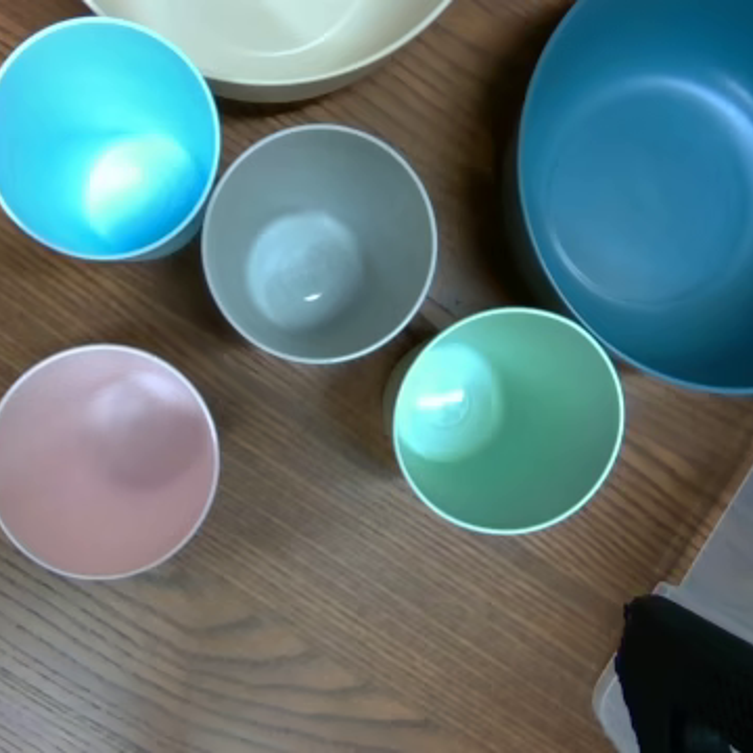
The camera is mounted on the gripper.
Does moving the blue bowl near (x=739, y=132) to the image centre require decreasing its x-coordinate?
Yes.
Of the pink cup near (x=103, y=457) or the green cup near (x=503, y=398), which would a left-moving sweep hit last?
The pink cup.
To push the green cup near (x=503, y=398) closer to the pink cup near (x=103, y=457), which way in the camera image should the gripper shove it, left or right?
Left.
